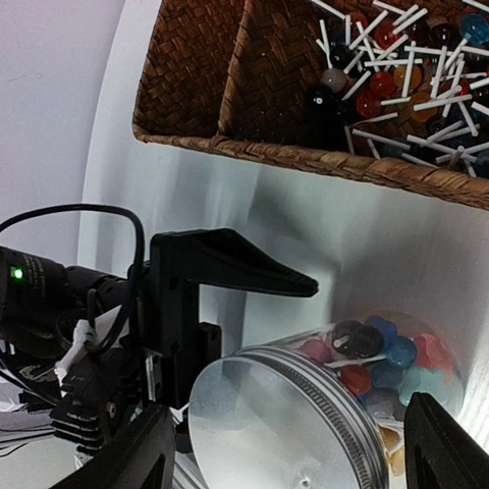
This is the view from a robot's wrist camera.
Q1. Does the ray from the fingers go within 50 mm of the wicker basket near column 232, row 65?
A1. no

Q2. Camera-to-lid near column 275, row 423 range? Roughly is fine.
A2. approximately 97 mm

Q3. How far past the fingertips, in the pointing direction, is the wicker basket near column 232, row 65? Roughly is fine.
A3. approximately 98 mm

